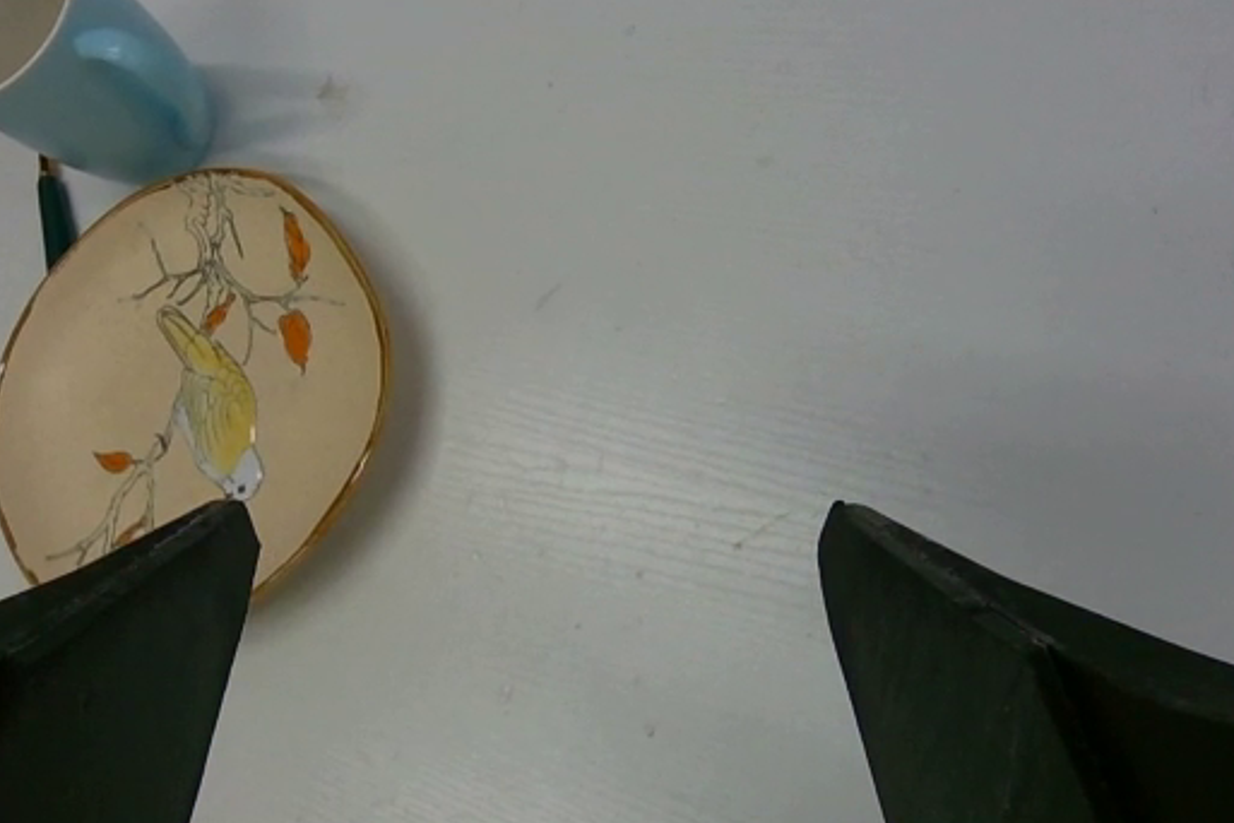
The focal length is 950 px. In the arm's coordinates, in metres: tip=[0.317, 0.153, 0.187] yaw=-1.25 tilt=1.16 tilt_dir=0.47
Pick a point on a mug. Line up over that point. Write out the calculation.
Mug: pixel (102, 73)
Spot straight below the gripper: (722, 597)
Error right in the image ≈ -0.218 m
Error up in the image ≈ 0.201 m
Image right, in the arm's axes = (cos(yaw), sin(yaw)) = (cos(-1.25), sin(-1.25)) = (0.315, -0.949)
Image up, in the arm's axes = (-sin(yaw), cos(yaw)) = (0.949, 0.315)
Move = error right × image right + error up × image up = -0.218 × (0.315, -0.949) + 0.201 × (0.949, 0.315) = (0.122, 0.270) m
Goal = tip + move = (0.317, 0.153) + (0.122, 0.270) = (0.439, 0.423) m
Distance to move = √(0.122² + 0.270²) = 0.296 m
Lined up already (within 0.02 m)? 0.296 ≥ 0.02, so no
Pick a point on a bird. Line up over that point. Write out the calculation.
Bird: pixel (215, 403)
Spot straight below the gripper: (722, 597)
Error right in the image ≈ -0.206 m
Error up in the image ≈ 0.084 m
Image right, in the arm's axes = (cos(yaw), sin(yaw)) = (cos(-1.25), sin(-1.25)) = (0.315, -0.949)
Image up, in the arm's axes = (-sin(yaw), cos(yaw)) = (0.949, 0.315)
Move = error right × image right + error up × image up = -0.206 × (0.315, -0.949) + 0.084 × (0.949, 0.315) = (0.015, 0.222) m
Goal = tip + move = (0.317, 0.153) + (0.015, 0.222) = (0.332, 0.375) m
Distance to move = √(0.015² + 0.222²) = 0.223 m
Lined up already (within 0.02 m)? 0.223 ≥ 0.02, so no
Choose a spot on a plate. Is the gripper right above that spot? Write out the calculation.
Plate: pixel (198, 357)
Spot straight below the gripper: (722, 597)
Error right in the image ≈ -0.217 m
Error up in the image ≈ 0.106 m
Image right, in the arm's axes = (cos(yaw), sin(yaw)) = (cos(-1.25), sin(-1.25)) = (0.315, -0.949)
Image up, in the arm's axes = (-sin(yaw), cos(yaw)) = (0.949, 0.315)
Move = error right × image right + error up × image up = -0.217 × (0.315, -0.949) + 0.106 × (0.949, 0.315) = (0.032, 0.239) m
Goal = tip + move = (0.317, 0.153) + (0.032, 0.239) = (0.349, 0.392) m
Distance to move = √(0.032² + 0.239²) = 0.241 m
Lined up (within 0.02 m)? 0.241 ≥ 0.02, so no
